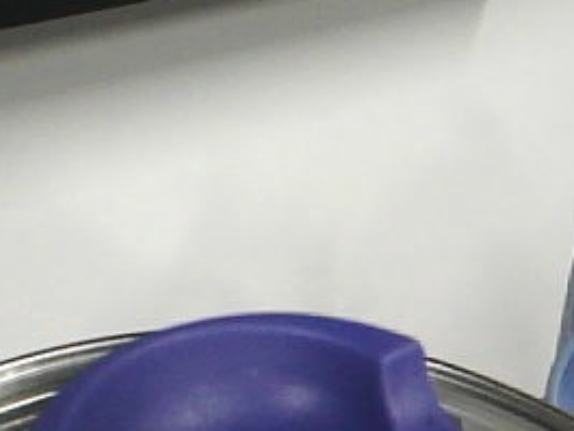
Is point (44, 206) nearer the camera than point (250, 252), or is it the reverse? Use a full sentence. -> Comparing point (44, 206) and point (250, 252), the smaller distance from the camera belongs to point (44, 206).
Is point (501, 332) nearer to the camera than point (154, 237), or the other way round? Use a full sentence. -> In this photo, of point (154, 237) and point (501, 332), the one closer to the camera is point (154, 237).
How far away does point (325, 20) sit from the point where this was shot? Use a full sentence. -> From where the picture was taken, point (325, 20) is about 46.5 centimetres away.
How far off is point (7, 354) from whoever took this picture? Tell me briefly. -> The distance from the camera to point (7, 354) is 42.6 centimetres.
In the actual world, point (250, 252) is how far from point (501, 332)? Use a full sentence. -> A string stretched from point (250, 252) to point (501, 332) would measure 18.5 centimetres.
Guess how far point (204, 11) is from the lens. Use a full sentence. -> From the viewpoint of this photo, point (204, 11) is 43.0 centimetres away.
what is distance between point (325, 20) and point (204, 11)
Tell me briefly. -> The estimated distance from point (204, 11) to point (325, 20) is 6.1 centimetres.
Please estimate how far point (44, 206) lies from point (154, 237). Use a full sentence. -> Measured point to point, point (44, 206) and point (154, 237) are 5.3 centimetres apart.
